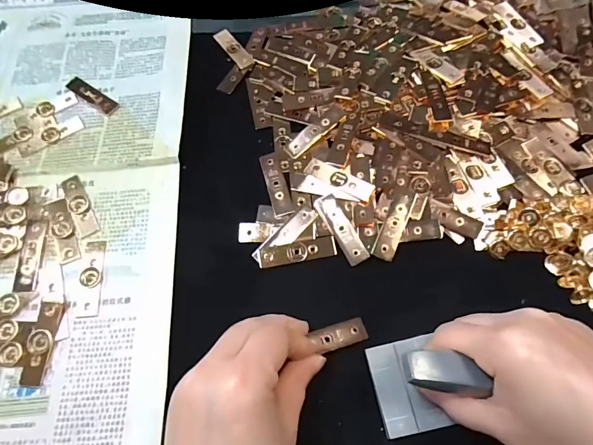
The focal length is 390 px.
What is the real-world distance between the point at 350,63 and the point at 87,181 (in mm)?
256

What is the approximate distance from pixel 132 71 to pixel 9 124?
0.121m

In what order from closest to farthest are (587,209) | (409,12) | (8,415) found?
(8,415)
(587,209)
(409,12)

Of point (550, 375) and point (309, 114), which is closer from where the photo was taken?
point (550, 375)

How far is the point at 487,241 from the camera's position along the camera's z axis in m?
0.295

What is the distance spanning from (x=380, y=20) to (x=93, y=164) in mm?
303

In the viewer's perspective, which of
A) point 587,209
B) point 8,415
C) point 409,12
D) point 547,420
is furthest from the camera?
point 409,12

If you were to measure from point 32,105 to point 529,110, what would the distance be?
45.4cm

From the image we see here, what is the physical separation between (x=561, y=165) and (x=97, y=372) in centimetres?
38.9

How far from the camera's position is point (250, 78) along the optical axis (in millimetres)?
367

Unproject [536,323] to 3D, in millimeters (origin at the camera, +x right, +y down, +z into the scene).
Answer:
(123, 52, 199)

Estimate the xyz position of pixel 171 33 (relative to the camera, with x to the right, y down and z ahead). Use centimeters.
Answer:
(-12.7, -19.2, 39.4)

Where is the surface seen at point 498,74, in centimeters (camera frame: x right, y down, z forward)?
(17.8, -13.1, 34.3)

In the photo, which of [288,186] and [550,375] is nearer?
[550,375]

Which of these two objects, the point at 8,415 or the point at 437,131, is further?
the point at 437,131

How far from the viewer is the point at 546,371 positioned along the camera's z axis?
181 mm

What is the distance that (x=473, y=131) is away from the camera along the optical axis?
327mm

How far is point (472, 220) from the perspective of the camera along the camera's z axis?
0.975 feet

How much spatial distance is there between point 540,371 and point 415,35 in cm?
31.0

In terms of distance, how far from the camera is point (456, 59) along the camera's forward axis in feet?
1.156

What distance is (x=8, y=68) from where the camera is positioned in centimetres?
38.4

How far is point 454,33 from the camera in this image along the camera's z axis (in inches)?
14.39

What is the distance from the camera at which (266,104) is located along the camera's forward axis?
35.6 cm
